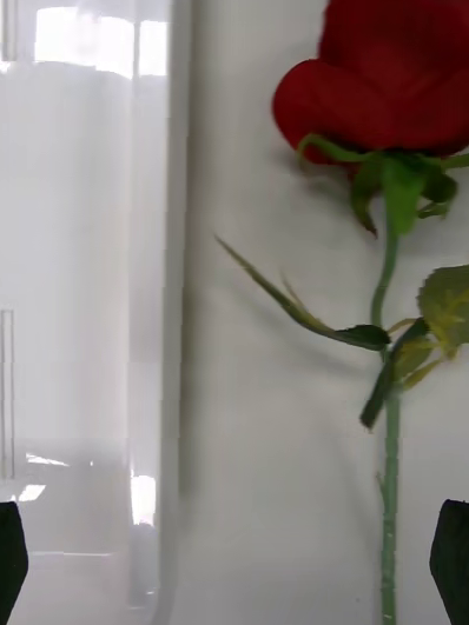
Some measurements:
The range from the camera to the spot at (460, 441) is 217 mm.
The picture puts the spot at (31, 199) at a depth of 193 mm.
The camera is separated from the spot at (265, 90) by 197 mm.
